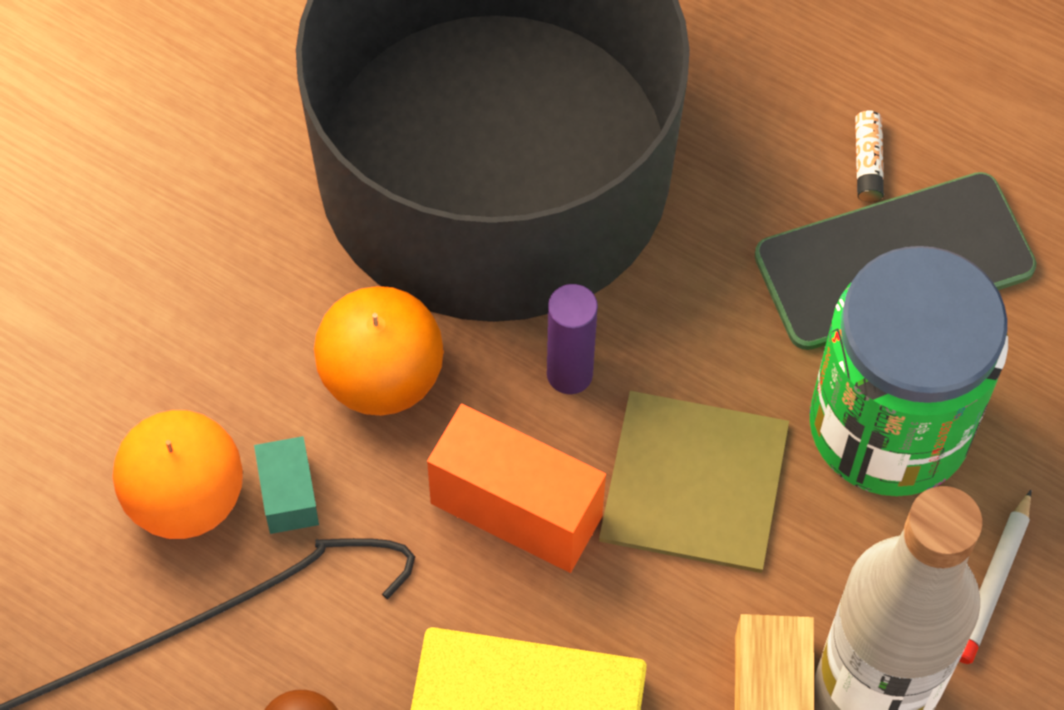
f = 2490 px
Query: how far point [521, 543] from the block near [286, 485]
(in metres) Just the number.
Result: 0.12
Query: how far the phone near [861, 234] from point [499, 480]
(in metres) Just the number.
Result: 0.26
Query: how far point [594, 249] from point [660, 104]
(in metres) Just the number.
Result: 0.12
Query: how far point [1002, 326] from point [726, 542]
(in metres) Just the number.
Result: 0.18
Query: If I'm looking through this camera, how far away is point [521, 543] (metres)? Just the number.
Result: 1.26
